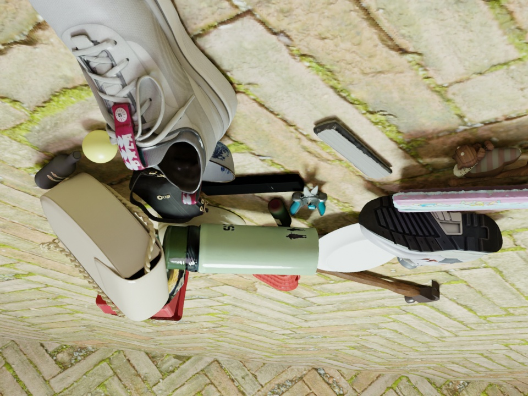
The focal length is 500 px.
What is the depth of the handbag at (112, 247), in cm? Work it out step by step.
Edge pixels: (59, 183), (164, 305)
Real span across the line of sight ≈ 23.1 cm
Apparent span = √((164 - 59)² + (305 - 183)²) = 161 px
Depth = focal length · real span / apparent span = 500 · 23.1 / 161 = 71.7 cm
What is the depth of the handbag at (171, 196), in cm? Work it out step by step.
Edge pixels: (133, 172), (200, 215)
Real span across the line of sight ≈ 11.4 cm
Apparent span = √((200 - 133)² + (215 - 172)²) = 80 px
Depth = focal length · real span / apparent span = 500 · 11.4 / 80 = 71.2 cm
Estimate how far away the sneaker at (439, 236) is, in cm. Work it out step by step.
Edge pixels: (358, 219), (501, 247)
Real span across the line of sight ≈ 22.2 cm
Apparent span = √((501 - 358)² + (247 - 219)²) = 146 px
Depth = focal length · real span / apparent span = 500 · 22.2 / 146 = 76.0 cm
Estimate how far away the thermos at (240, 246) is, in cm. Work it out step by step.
Edge pixels: (162, 248), (318, 251)
Real span across the line of sight ≈ 23.9 cm
Apparent span = √((318 - 162)² + (251 - 248)²) = 156 px
Depth = focal length · real span / apparent span = 500 · 23.9 / 156 = 76.6 cm
